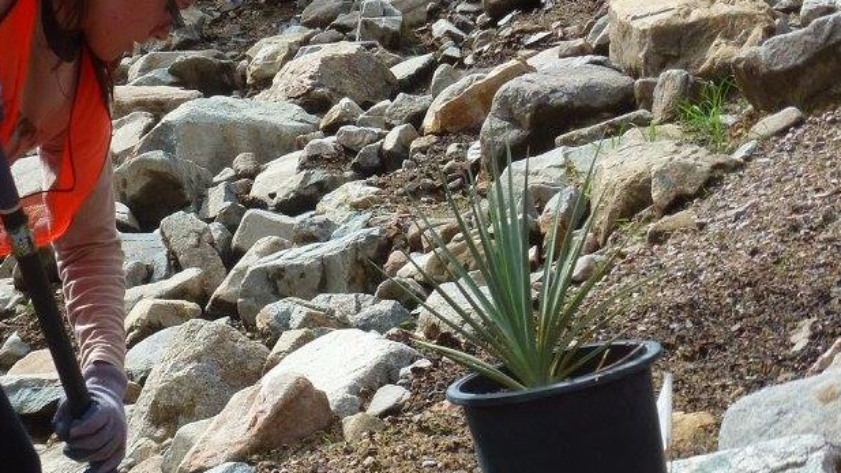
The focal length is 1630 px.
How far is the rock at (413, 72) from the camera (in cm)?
904.7
